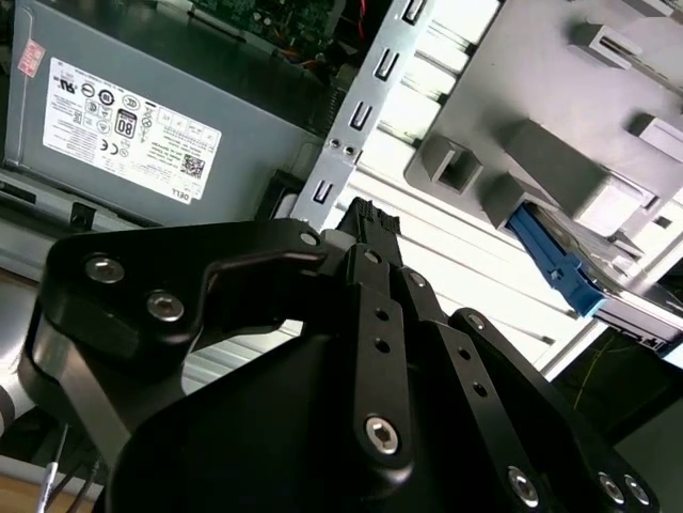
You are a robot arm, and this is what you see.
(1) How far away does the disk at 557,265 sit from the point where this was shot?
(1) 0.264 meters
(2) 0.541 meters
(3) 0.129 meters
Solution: 1
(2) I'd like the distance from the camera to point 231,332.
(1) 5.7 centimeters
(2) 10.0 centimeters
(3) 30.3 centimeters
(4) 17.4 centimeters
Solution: 2
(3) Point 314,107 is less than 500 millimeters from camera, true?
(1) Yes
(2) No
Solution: 1
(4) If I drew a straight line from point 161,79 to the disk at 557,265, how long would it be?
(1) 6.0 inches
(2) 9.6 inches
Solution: 2
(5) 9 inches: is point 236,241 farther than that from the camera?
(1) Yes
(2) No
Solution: 2
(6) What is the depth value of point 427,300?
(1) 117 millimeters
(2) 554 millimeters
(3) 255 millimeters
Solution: 1
